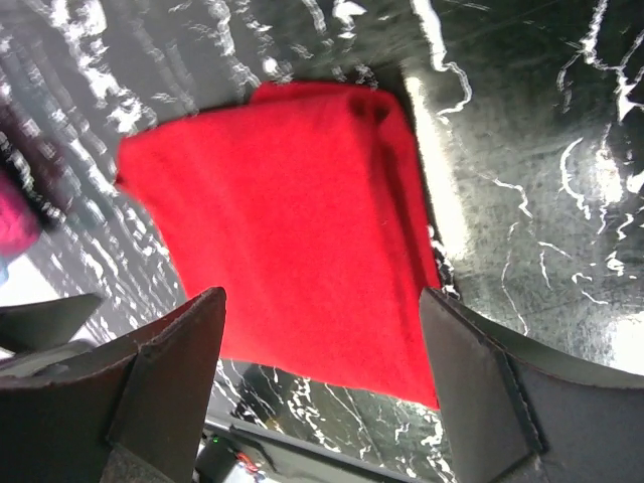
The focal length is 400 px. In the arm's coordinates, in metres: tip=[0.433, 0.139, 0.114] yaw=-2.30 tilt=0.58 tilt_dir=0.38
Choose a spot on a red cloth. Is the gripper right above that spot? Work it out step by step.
Red cloth: pixel (283, 200)
Where the gripper would land: (411, 192)
Gap right in the picture ≈ -0.073 m
Gap up in the picture ≈ -0.016 m
Picture right, in the arm's axes = (cos(yaw), sin(yaw)) = (cos(-2.30), sin(-2.30)) = (-0.666, -0.746)
Picture up, in the arm's axes = (-sin(yaw), cos(yaw)) = (0.746, -0.666)
Move = gap right × picture right + gap up × picture up = -0.073 × (-0.666, -0.746) + (-0.016) × (0.746, -0.666) = (0.037, 0.065) m
Target = tip + move = (0.433, 0.139) + (0.037, 0.065) = (0.470, 0.204) m
Length of the move = √(0.037² + 0.065²) = 0.075 m
Lined up (within 0.02 m)? 0.075 ≥ 0.02, so no
